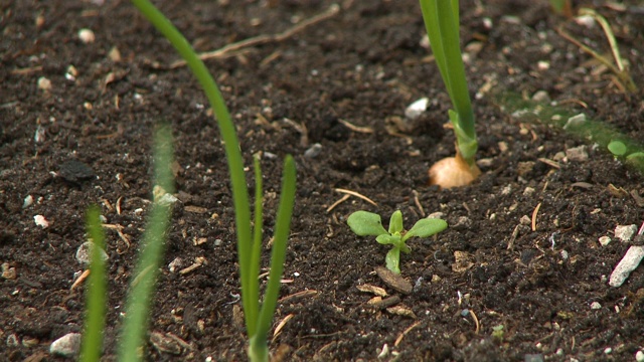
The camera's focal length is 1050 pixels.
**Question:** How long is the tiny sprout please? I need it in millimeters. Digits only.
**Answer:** 32

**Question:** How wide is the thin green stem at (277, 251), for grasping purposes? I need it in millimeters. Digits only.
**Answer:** 4

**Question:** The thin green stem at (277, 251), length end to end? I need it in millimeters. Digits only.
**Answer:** 52

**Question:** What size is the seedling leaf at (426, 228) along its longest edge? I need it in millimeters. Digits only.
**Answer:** 15

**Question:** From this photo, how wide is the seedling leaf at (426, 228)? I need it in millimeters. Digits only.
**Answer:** 6

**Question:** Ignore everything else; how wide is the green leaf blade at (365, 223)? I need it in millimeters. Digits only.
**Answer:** 8

